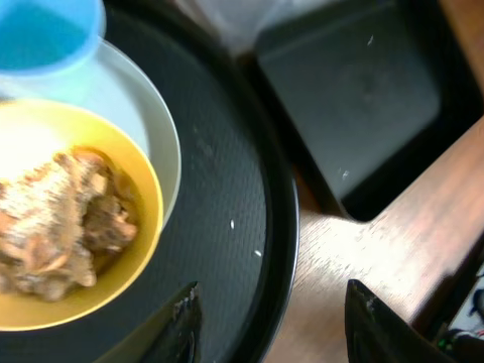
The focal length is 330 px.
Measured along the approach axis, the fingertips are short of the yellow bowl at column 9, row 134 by 10.7cm.
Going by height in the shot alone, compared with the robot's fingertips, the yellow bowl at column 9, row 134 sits higher.
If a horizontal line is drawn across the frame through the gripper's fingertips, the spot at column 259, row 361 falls below it.
